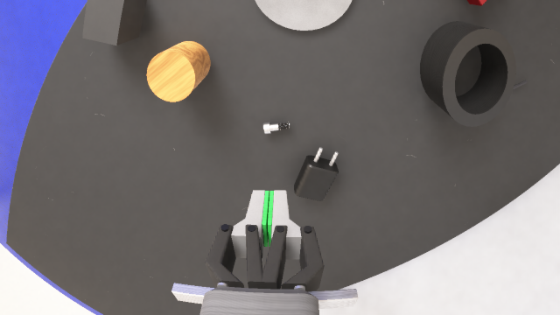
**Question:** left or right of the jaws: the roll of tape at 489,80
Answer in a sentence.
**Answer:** The roll of tape at 489,80 lies to the gripper's right.

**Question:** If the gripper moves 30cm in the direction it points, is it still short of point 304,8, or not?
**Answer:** no

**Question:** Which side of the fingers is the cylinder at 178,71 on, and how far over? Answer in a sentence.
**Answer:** In the left-right direction, the cylinder at 178,71 is displaced from the claw by 7.9cm to the left.

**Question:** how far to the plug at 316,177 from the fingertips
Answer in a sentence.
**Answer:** The straight-line distance between the gripper tips and the plug at 316,177 is 12.3cm.

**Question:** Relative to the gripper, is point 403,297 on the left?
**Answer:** no

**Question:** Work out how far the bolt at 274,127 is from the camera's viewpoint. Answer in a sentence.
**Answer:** From where the picture was taken, the bolt at 274,127 is about 27.1cm away.

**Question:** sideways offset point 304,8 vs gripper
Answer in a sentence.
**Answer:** Laterally, point 304,8 lies away from the gripper tips by 2.7cm to the right.

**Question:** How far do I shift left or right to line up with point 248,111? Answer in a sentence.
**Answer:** The lateral shift required before the jaws line up with point 248,111 is 3.0cm to the left.

